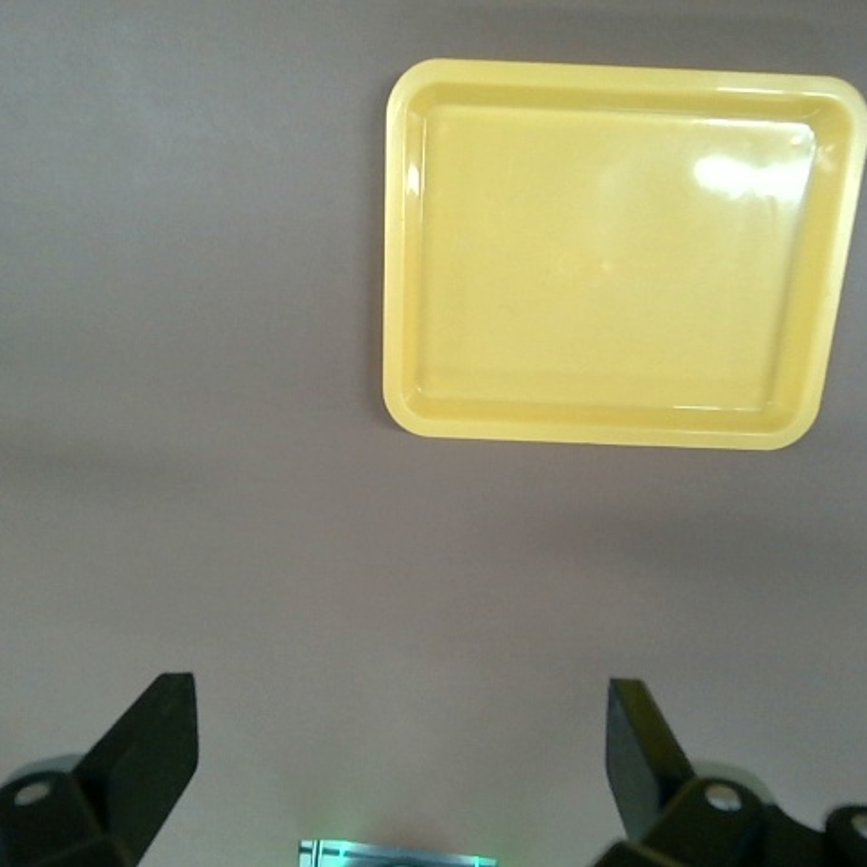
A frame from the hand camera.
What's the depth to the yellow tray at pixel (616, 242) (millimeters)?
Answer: about 525 mm
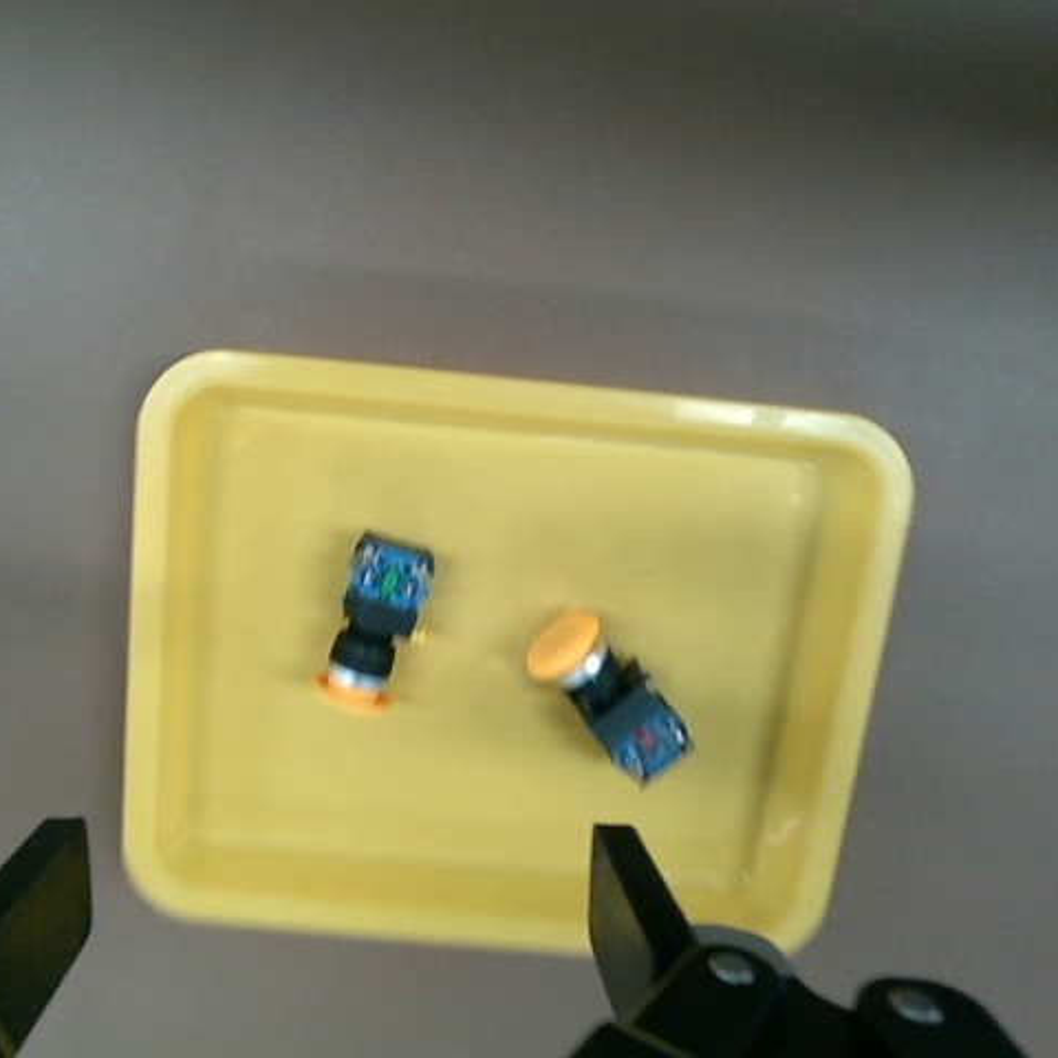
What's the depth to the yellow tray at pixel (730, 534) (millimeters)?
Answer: about 397 mm
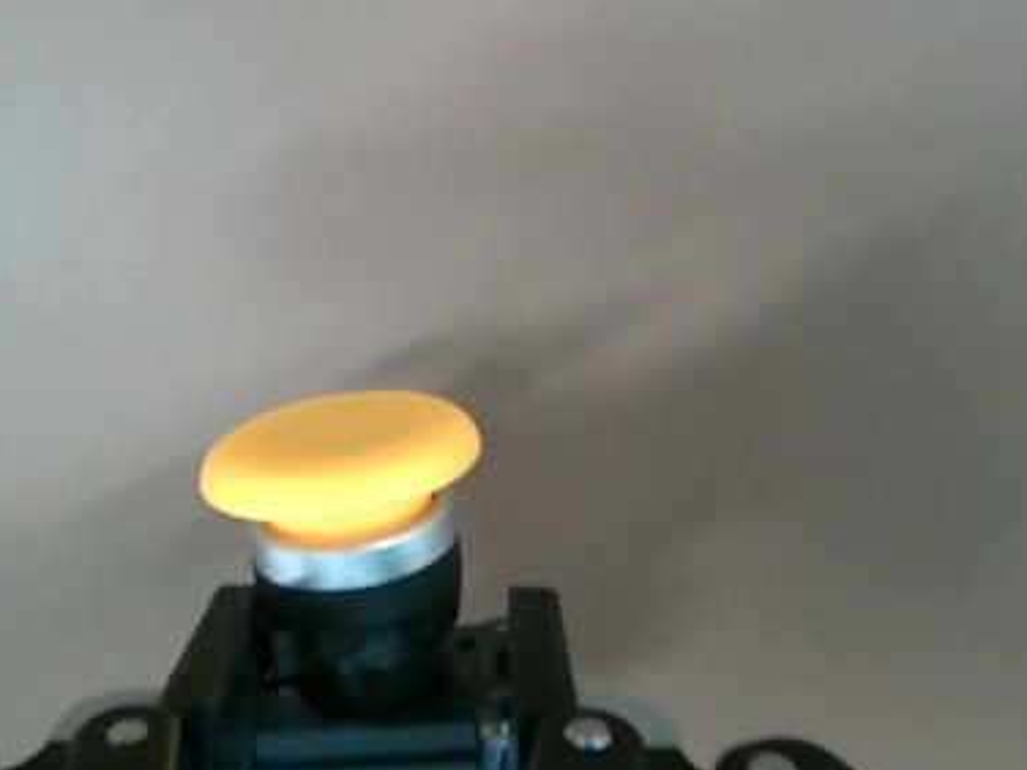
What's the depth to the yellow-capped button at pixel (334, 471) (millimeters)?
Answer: about 132 mm
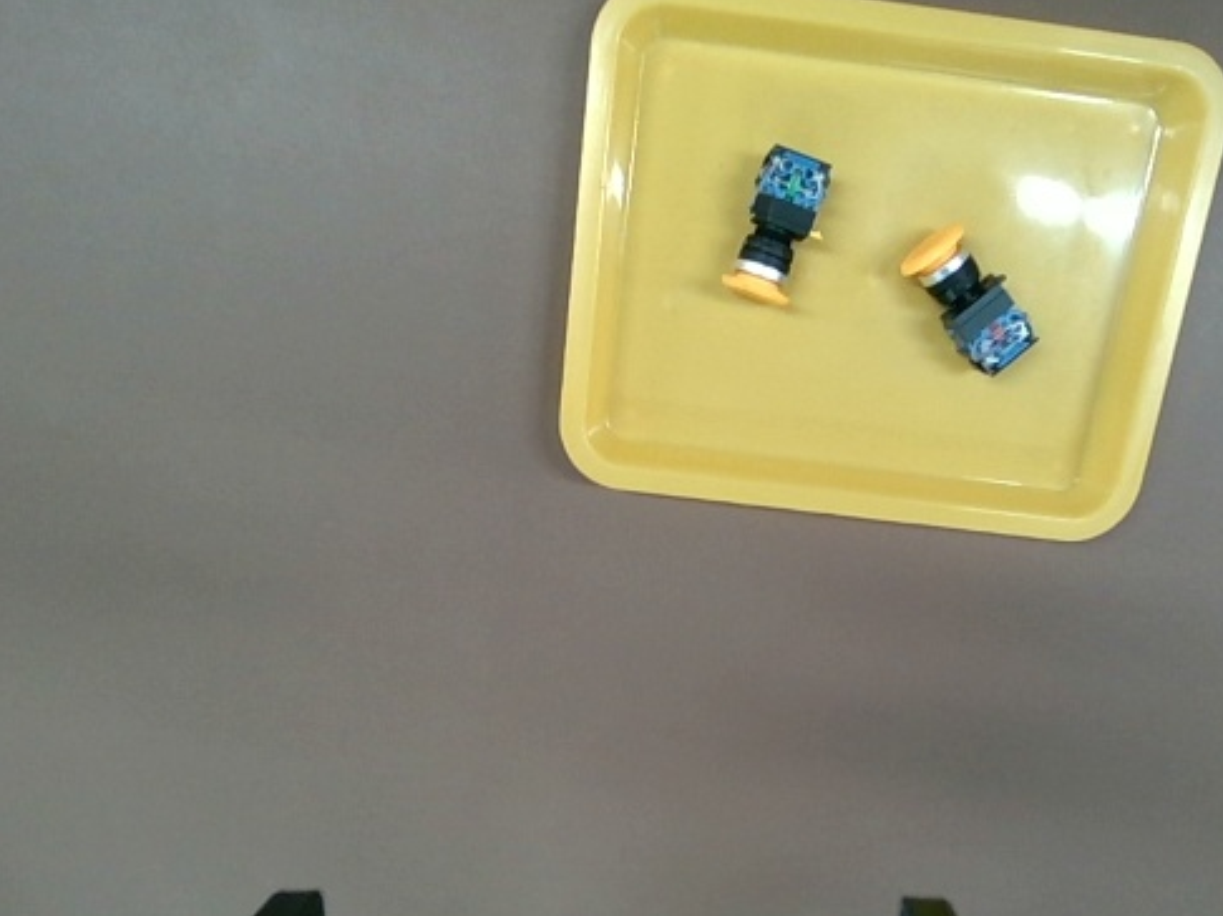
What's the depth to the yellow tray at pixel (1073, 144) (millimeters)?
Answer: about 532 mm
